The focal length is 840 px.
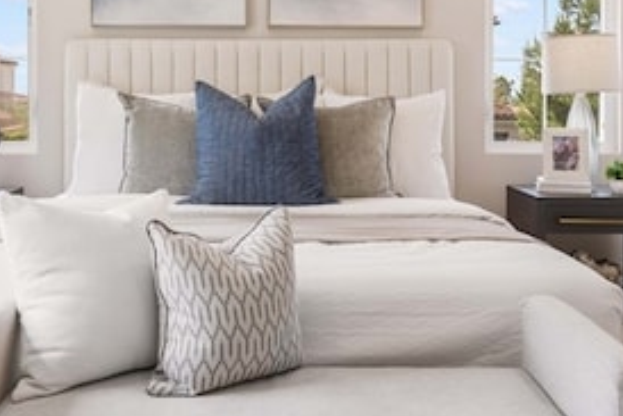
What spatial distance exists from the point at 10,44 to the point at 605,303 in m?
3.29

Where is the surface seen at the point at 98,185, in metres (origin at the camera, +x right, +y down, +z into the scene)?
(-0.93, -0.10, 3.65)

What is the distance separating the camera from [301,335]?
7.17ft

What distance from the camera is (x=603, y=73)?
4.04 meters

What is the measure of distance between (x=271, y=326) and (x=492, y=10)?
303 cm

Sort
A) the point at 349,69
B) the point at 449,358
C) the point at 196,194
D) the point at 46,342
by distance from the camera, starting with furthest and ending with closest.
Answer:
the point at 349,69 > the point at 196,194 > the point at 449,358 > the point at 46,342

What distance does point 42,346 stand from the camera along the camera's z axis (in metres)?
1.89

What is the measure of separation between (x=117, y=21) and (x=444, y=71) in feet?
5.65

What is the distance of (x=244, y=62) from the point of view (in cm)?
423

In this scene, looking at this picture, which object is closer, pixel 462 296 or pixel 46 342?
pixel 46 342

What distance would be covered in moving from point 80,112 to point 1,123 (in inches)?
28.8

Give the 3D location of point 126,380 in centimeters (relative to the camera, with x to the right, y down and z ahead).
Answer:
(-43, 39, 197)

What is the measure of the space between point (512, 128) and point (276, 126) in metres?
1.74

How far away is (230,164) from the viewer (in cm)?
329

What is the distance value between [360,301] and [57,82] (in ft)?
8.78

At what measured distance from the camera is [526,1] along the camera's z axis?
452 cm

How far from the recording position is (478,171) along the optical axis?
4559mm

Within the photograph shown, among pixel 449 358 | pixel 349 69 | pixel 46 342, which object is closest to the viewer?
pixel 46 342

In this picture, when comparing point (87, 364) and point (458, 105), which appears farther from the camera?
point (458, 105)

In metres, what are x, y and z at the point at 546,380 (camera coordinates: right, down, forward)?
(0.53, 0.38, 2.00)

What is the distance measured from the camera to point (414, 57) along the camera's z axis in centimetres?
431

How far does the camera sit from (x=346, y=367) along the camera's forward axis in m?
2.21

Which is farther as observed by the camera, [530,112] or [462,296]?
[530,112]
